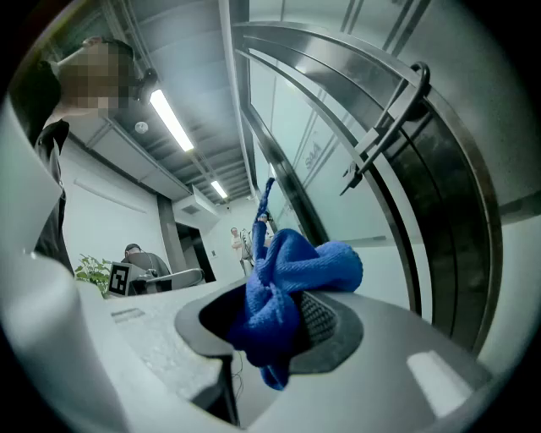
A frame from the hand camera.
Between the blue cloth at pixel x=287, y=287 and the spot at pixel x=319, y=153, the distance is 69.9 centimeters.
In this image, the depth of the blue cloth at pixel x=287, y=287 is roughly 7.7 centimeters.
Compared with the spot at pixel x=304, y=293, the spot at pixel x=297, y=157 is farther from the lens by 77.5 centimeters.
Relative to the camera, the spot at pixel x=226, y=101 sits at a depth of 177.7 centimeters.
